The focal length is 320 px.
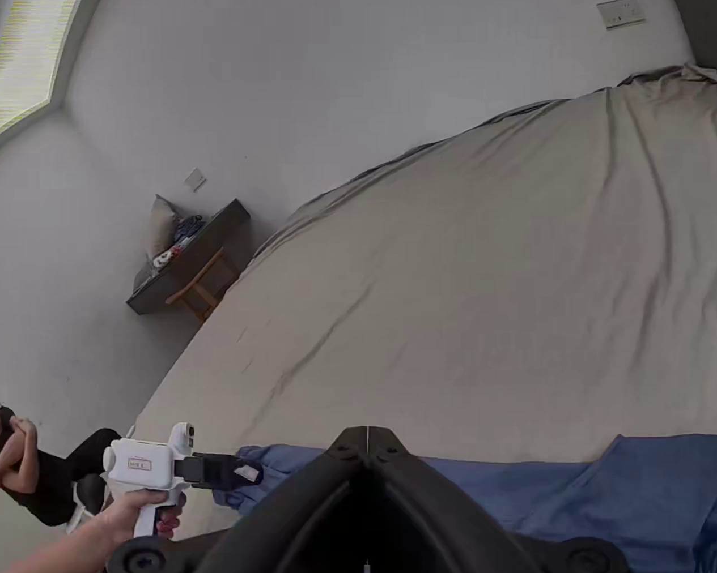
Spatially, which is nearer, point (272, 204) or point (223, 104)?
point (223, 104)

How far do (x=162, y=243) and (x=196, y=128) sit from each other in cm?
74.6

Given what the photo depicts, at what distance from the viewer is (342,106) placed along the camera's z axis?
1191 mm

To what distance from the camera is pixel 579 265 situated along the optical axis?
378 millimetres

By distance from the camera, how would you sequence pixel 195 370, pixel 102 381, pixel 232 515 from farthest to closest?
1. pixel 102 381
2. pixel 195 370
3. pixel 232 515

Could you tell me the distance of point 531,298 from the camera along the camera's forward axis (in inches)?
15.47

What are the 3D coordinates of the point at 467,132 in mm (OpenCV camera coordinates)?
(405, -583, 1084)

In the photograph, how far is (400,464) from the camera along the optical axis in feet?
0.27

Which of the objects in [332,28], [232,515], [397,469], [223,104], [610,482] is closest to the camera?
[397,469]

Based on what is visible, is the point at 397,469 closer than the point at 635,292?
Yes

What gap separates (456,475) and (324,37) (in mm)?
1376

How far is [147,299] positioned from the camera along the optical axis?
5.530 feet

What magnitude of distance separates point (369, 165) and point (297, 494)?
1409 mm

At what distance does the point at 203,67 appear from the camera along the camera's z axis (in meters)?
1.19

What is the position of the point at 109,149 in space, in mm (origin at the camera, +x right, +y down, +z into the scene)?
(-1752, -982, 1701)

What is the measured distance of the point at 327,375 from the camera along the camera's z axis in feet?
1.70

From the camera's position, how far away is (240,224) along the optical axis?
5.718 feet

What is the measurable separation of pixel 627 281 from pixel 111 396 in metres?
2.52

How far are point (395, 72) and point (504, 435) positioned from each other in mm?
1213

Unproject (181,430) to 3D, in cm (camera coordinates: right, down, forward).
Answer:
(-26.1, 20.7, 39.5)

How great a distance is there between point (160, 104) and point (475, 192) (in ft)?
5.63

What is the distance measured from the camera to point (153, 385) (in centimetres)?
192.6

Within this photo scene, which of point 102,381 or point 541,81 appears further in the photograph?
point 102,381
